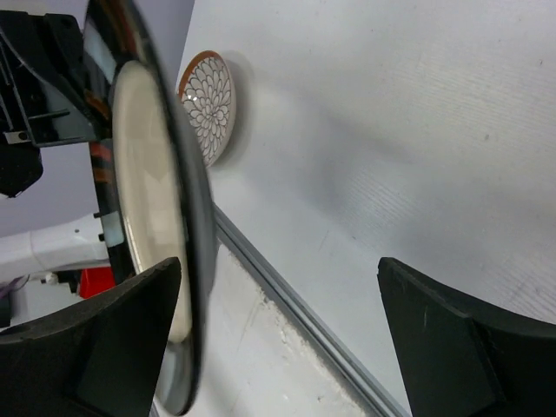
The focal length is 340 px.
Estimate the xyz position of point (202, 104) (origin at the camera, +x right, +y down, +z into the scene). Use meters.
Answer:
(-0.144, -0.194, 0.621)

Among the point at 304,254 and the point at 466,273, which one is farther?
the point at 304,254

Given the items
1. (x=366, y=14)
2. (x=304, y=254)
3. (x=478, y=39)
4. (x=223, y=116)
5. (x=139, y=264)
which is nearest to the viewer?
(x=139, y=264)

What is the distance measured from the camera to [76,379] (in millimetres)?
73

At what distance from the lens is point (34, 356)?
0.198 ft

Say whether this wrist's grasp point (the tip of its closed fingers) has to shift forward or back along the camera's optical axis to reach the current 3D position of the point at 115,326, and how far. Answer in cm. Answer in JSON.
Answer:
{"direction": "back", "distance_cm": 5.9}

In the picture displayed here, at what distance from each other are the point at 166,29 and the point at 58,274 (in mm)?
1224

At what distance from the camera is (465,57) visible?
29.8cm

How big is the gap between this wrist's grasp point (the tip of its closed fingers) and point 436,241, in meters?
0.222

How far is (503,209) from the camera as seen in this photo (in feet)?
0.904

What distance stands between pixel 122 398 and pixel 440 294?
9.4 cm

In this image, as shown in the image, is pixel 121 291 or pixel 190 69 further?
pixel 190 69

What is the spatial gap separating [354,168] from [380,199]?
0.162 feet

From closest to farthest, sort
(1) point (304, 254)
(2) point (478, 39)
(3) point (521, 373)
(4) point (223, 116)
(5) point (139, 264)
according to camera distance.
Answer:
(3) point (521, 373), (5) point (139, 264), (2) point (478, 39), (1) point (304, 254), (4) point (223, 116)

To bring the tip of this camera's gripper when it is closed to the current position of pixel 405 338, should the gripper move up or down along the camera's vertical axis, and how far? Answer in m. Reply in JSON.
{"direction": "down", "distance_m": 0.020}

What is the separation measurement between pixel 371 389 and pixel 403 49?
0.359 m

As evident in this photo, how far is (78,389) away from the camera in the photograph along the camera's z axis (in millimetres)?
73

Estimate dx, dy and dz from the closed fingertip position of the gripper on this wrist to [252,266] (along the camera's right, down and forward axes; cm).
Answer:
(-4.4, 6.2, 37.7)

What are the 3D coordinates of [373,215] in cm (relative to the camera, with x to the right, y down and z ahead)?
(9.8, 0.4, 36.8)

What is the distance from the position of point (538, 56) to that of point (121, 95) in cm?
30.4

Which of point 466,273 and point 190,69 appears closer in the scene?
point 466,273

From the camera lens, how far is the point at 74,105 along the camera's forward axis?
0.247 meters

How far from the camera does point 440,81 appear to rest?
1.031 feet

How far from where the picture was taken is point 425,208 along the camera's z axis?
0.324 metres

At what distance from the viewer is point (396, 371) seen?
34.7cm

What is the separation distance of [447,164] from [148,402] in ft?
0.973

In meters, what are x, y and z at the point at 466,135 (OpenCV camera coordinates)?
(0.161, -0.066, 0.296)
